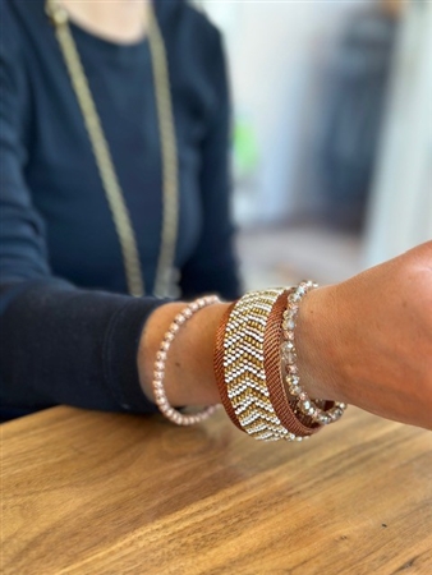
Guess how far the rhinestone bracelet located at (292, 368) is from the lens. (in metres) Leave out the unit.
0.497
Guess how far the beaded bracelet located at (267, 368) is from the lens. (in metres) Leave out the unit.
0.496
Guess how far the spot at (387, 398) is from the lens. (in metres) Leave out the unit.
0.476
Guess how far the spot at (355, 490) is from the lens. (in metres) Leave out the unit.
0.505
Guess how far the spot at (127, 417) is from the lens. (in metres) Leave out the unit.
0.565
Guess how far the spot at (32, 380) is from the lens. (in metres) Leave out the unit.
0.585
